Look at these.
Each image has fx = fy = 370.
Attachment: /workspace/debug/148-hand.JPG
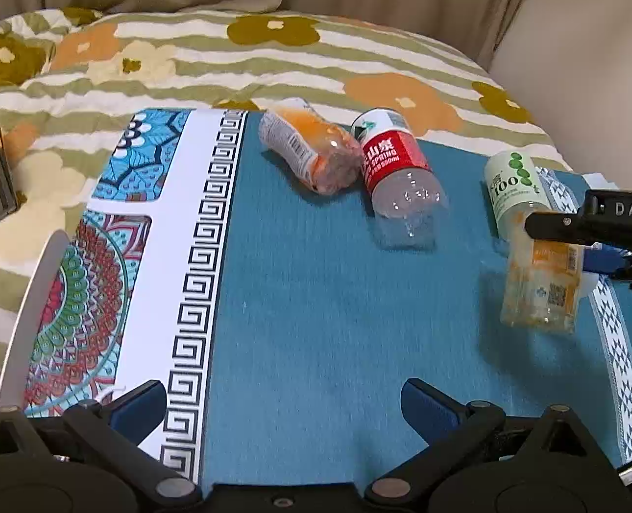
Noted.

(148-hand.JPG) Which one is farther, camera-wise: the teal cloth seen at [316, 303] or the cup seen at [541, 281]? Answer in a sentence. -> Between the cup seen at [541, 281] and the teal cloth seen at [316, 303], the one that lies farther from the camera is the teal cloth.
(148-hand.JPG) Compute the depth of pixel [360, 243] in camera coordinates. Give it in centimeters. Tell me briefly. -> The range from the camera to pixel [360, 243] is 30.4 centimeters.
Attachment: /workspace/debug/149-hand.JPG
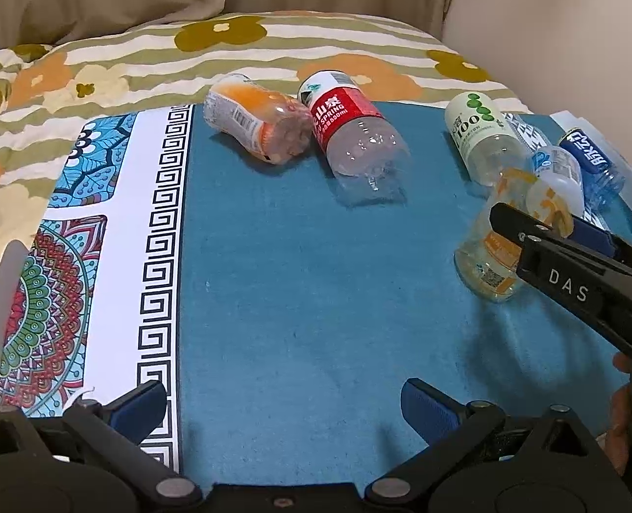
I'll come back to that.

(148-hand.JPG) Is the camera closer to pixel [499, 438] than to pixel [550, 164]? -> yes
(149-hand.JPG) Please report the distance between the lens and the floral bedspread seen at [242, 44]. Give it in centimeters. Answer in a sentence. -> From the lens, the floral bedspread seen at [242, 44] is about 85.5 centimeters away.
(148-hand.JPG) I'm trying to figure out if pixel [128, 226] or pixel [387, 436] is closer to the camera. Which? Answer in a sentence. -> Of pixel [128, 226] and pixel [387, 436], nearest the camera position is pixel [387, 436].
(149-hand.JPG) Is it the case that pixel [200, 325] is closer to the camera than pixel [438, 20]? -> yes
